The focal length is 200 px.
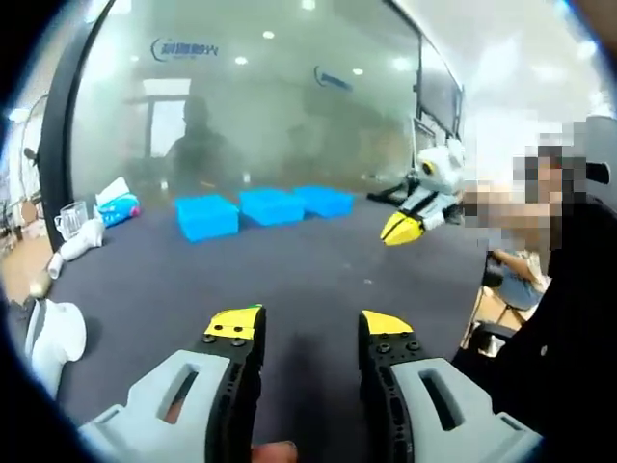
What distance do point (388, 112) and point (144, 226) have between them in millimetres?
1267

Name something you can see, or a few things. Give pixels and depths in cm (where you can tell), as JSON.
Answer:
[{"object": "packet", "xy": [118, 204]}, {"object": "clear jug", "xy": [72, 220]}, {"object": "person", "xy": [569, 289]}, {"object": "dark grey table", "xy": [308, 270], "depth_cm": 29.5}, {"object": "glass wall", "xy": [270, 96]}]

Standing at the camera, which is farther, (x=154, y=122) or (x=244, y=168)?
(x=244, y=168)

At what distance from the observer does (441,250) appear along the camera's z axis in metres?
0.395

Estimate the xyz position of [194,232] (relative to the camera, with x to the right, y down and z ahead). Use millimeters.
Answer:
(-226, 17, 334)

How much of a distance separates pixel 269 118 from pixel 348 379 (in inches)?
29.37

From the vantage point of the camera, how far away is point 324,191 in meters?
0.687

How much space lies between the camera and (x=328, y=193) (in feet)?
2.217

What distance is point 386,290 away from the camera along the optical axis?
0.257 m

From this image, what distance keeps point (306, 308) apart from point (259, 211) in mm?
284

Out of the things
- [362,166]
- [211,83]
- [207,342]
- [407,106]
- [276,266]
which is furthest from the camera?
[407,106]

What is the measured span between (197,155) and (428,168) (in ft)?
2.035

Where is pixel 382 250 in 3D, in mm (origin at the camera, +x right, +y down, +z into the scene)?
(130, 51, 381)

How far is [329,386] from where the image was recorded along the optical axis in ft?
0.408

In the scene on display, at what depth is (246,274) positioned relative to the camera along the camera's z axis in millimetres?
268

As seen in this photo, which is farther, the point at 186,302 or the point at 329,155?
the point at 329,155

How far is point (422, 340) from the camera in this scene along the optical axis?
6.67 inches

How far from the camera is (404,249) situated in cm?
39.1
